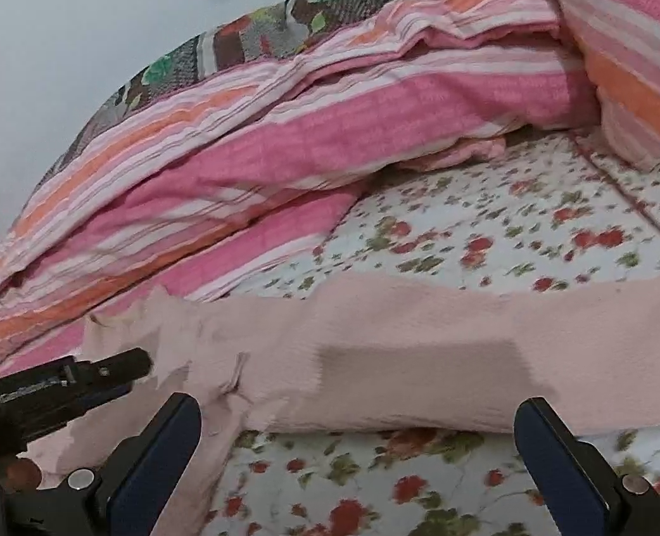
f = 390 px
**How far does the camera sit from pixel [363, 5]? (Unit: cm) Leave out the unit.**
42.2

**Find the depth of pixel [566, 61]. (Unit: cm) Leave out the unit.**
32.0

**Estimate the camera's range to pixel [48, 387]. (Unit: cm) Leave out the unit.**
13.8

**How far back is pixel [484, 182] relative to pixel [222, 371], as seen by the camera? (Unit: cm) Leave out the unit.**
8.9

